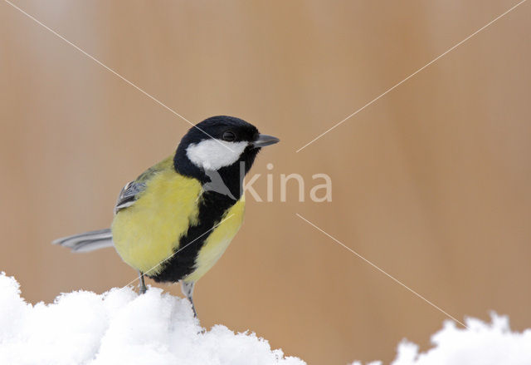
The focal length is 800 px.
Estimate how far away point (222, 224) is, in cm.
27.3
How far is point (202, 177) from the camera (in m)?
0.274
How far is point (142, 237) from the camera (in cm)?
27.3
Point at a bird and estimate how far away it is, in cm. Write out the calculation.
Location: (182, 205)
Endpoints: (129, 263), (255, 127)
Size in pixels = sqrt((255 - 129)^2 + (263 - 127)^2) = 185 px
True size: about 6.4 cm
Distance from the camera = focal length * true size / size in pixels = 800 * 6.4 / 185 = 27.7 cm
